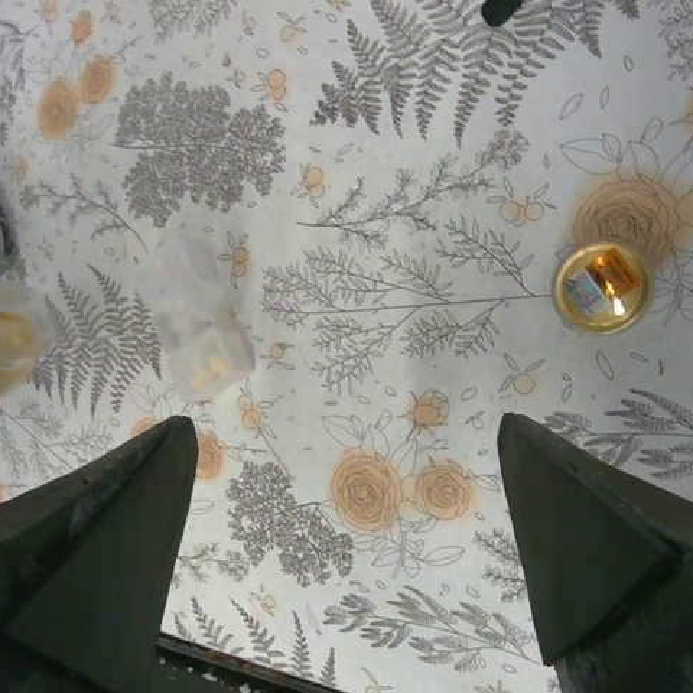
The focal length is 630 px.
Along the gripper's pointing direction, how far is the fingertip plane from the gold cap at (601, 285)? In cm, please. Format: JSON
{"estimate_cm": 9.8}
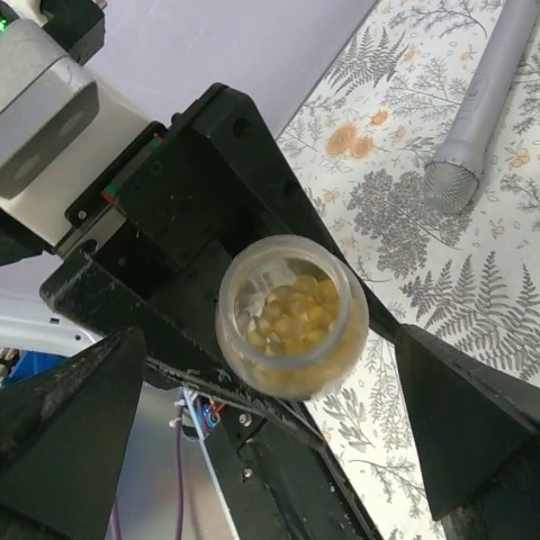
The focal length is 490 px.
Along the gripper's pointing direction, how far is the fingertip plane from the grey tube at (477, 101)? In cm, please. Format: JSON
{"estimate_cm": 30.5}
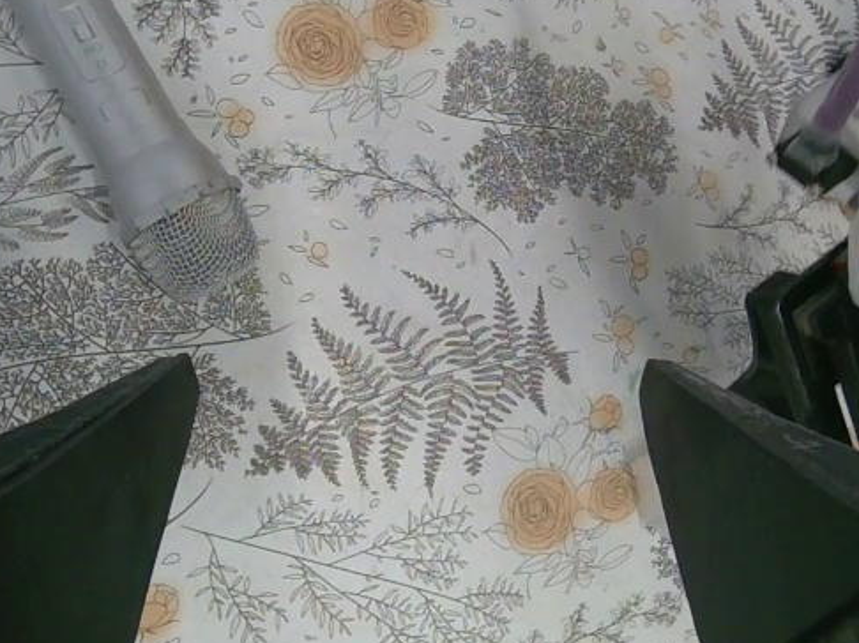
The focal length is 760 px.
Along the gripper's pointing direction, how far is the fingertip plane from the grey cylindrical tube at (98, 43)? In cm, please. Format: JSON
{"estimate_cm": 16.3}
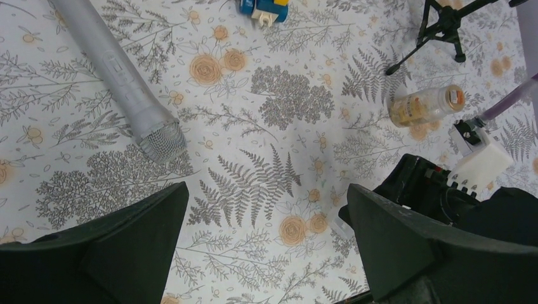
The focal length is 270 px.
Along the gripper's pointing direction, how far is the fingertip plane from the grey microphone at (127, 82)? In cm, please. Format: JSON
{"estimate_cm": 15.0}
